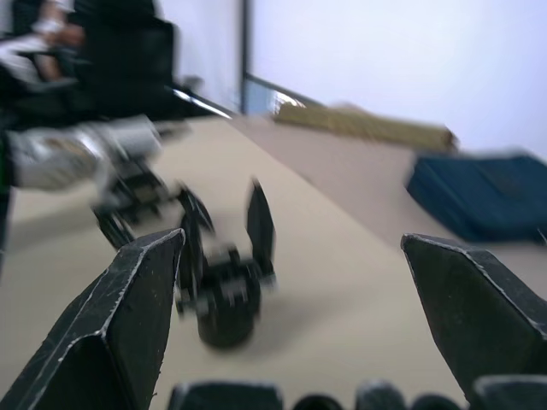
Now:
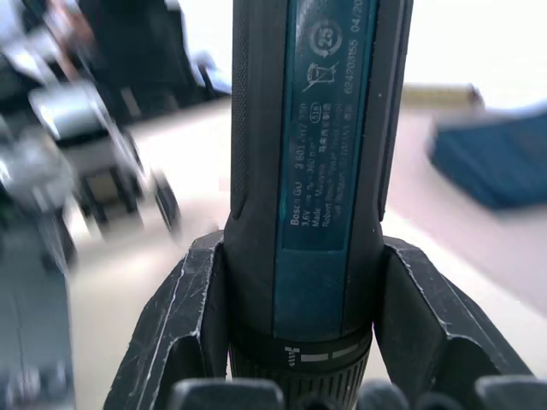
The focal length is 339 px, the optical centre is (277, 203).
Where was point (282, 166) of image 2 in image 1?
moved
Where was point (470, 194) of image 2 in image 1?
[446, 223]
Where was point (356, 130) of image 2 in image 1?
moved
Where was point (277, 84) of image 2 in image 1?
moved
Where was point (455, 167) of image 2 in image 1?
[432, 196]
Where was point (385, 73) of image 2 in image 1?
moved
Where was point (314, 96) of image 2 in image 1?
moved
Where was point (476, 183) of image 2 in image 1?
[452, 211]
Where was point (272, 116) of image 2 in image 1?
moved
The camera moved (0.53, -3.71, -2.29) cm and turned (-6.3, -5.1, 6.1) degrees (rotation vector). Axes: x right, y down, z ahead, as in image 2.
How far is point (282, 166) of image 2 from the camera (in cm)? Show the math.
Match in image 1: it moved, so can't triangulate
Depth ≈ 6.4 cm
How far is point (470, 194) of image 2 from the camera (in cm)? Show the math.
Match in image 1: (446, 223)
Lens distortion: small
Corrected for the turn = (446, 223) rotated by (6.3, 5.1, -6.1) degrees = (485, 165)
Disparity in y = 165 − 194 = -29 px
Pixels from centre = 165 − 203 = -38 px
Depth = (focal length × move down − pixels from centre × move ahead) ÷ disparity = (339 × (-3.71) − (-38) × (-2.29)) ÷ (-29) = (-1257.69 − 87.02) ÷ (-29) = -1344.71 ÷ (-29) = 46.4 cm
